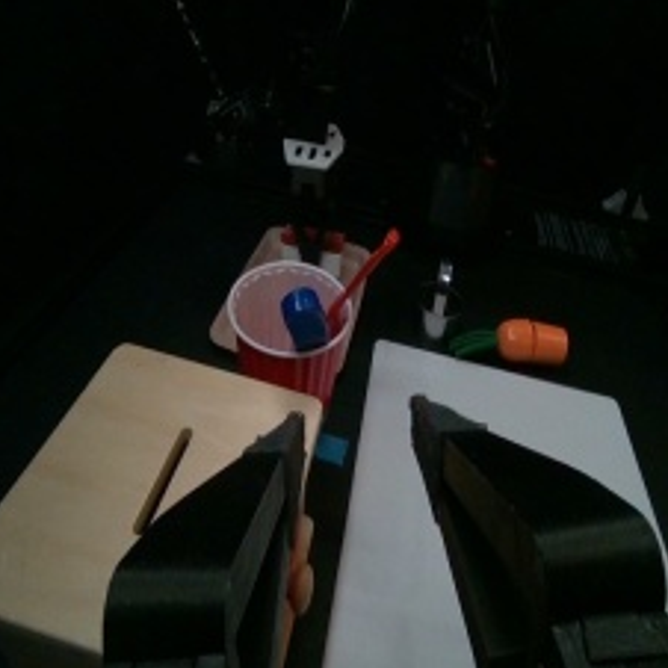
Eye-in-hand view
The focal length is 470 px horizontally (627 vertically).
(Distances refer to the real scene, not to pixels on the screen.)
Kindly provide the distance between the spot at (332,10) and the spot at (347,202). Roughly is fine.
31 centimeters
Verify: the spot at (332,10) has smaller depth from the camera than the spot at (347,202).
Yes
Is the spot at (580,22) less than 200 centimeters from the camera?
Yes
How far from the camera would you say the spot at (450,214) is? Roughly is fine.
60 centimeters
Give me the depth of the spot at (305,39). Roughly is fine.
47 centimeters
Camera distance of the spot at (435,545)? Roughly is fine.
37 centimeters
